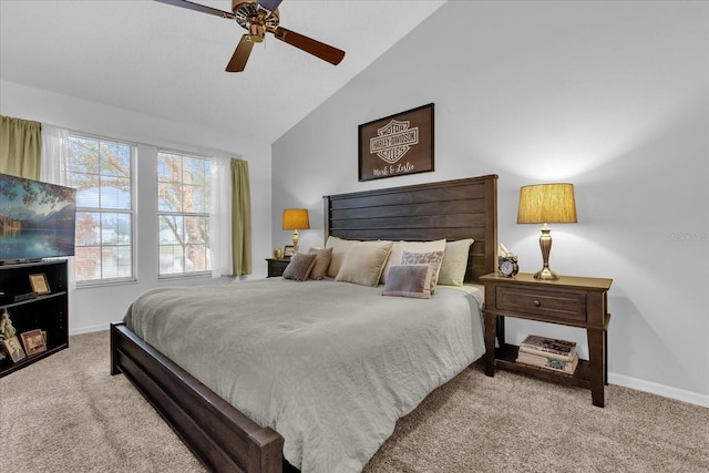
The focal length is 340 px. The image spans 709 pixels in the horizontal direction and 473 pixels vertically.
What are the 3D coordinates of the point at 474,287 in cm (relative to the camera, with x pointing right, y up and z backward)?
(98, -42, -277)

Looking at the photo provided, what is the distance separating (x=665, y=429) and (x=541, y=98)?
2304mm

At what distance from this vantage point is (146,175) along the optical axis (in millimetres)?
4047

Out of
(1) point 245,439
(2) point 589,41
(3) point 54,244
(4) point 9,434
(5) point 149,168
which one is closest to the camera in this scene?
(1) point 245,439

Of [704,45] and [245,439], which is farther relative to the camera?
[704,45]

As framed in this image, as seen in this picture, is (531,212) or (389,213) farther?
(389,213)

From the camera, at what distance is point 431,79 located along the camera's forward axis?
10.8 ft

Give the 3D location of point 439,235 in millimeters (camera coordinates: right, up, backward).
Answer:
(801, 10, -3197)

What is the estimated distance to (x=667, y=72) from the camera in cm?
218

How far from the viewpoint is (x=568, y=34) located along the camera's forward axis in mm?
2523

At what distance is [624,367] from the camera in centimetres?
237

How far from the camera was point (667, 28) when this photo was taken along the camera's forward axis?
2174mm

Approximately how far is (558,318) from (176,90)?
4.16 m

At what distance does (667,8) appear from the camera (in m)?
2.17

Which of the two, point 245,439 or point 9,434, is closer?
point 245,439

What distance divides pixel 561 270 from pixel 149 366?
2936 mm

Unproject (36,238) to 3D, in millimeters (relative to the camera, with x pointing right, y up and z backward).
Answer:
(-2694, -19, -2863)

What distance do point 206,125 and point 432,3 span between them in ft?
10.0

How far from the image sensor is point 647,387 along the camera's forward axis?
89.4 inches

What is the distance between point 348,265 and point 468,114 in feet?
5.74

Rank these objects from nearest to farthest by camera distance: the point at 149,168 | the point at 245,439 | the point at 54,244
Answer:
the point at 245,439 < the point at 54,244 < the point at 149,168

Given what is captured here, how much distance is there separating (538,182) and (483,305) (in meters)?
1.09

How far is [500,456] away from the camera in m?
1.59
